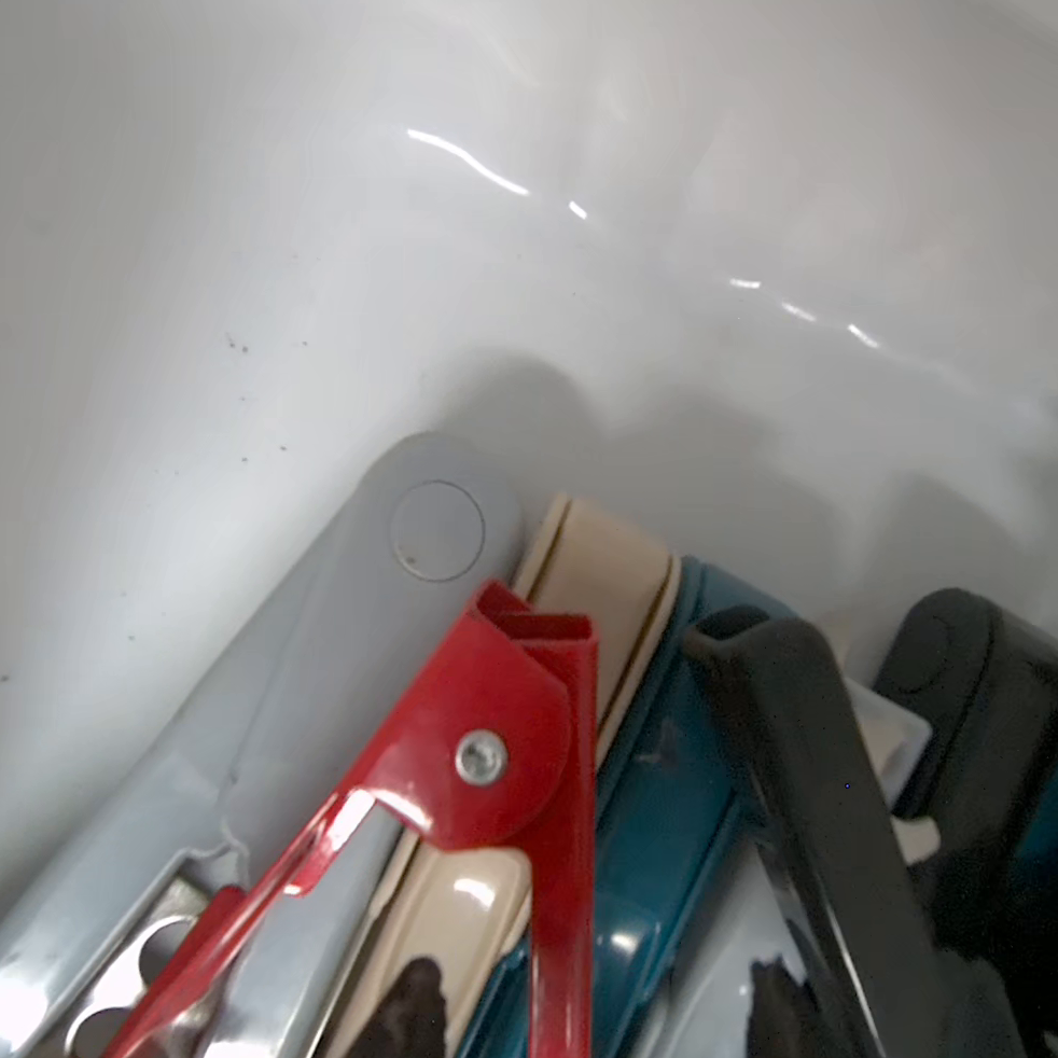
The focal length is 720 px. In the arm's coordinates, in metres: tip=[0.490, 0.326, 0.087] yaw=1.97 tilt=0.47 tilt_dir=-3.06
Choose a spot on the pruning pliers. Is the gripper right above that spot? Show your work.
Pruning pliers: at (550, 719)
Going straight down, the gripper lands at: (599, 953)
Offset right in the picture ≈ -0.008 m
Offset up in the picture ≈ 0.033 m
Picture right, in the arm's axes = (cos(yaw), sin(yaw)) = (cos(1.97), sin(1.97)) = (-0.389, 0.921)
Picture up, in the arm's axes = (-sin(yaw), cos(yaw)) = (-0.921, -0.389)
Move = offset right · picture right + offset up · picture up = -0.008 · (-0.389, 0.921) + 0.033 · (-0.921, -0.389) = (-0.027, -0.020) m
New position = tip + move = (0.490, 0.326) + (-0.027, -0.020) = (0.463, 0.306) m
Distance to move = √((-0.027)² + (-0.020)²) = 0.034 m
Lined up (within 0.02 m)? 0.034 ≥ 0.02, so no
